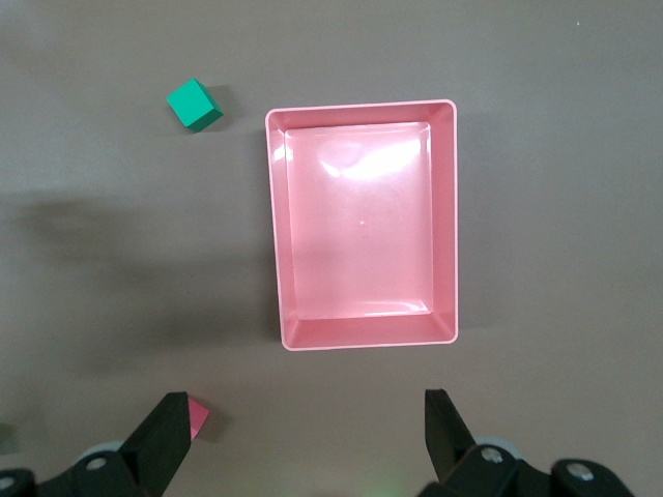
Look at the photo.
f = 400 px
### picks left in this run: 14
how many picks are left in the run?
14 picks

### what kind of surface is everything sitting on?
A plain, smooth grey surface

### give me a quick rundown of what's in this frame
An empty pink rectangular tray sits on a plain grey surface, with a green block up and to its left. Two black gripper fingers reach in from the bottom edge, and a pink object is partly hidden behind the left one.

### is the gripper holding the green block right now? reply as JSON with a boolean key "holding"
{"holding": false}

### Quick one: depth of the pink tray at (444, 228)?
568 mm

### What's the camera depth reading for the point at (531, 183)?
611 mm

